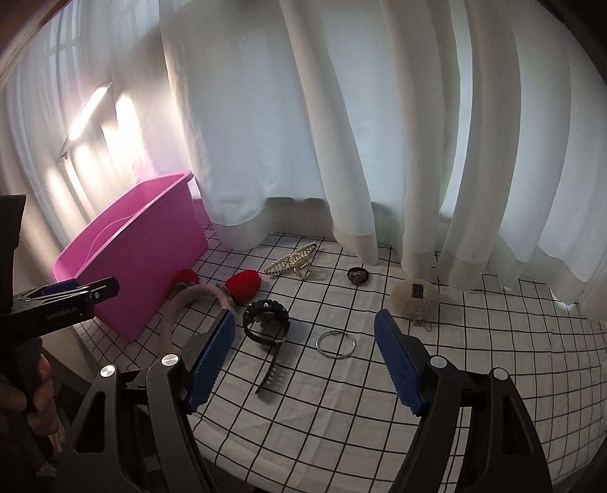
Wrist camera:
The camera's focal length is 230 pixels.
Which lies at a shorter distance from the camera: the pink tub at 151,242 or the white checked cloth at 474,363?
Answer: white checked cloth
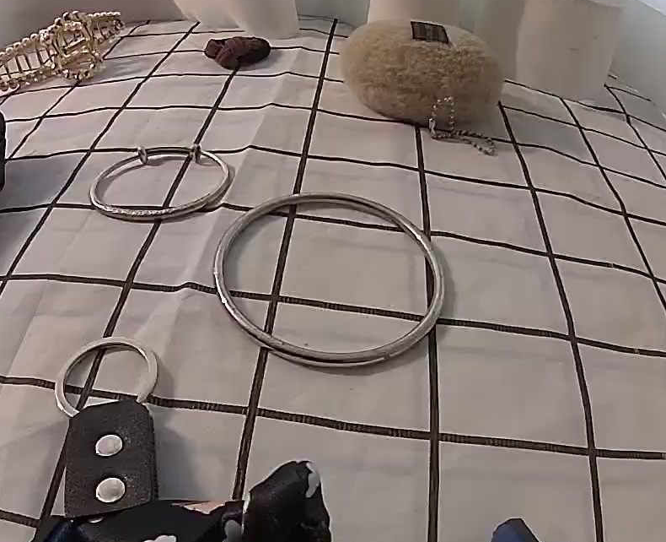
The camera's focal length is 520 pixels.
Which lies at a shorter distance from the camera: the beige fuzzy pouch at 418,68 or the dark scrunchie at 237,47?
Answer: beige fuzzy pouch
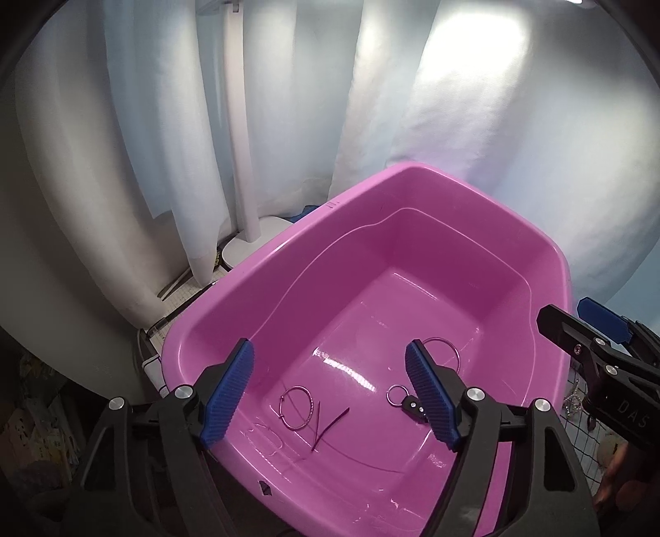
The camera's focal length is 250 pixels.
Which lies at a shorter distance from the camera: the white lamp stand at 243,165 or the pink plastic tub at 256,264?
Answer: pink plastic tub
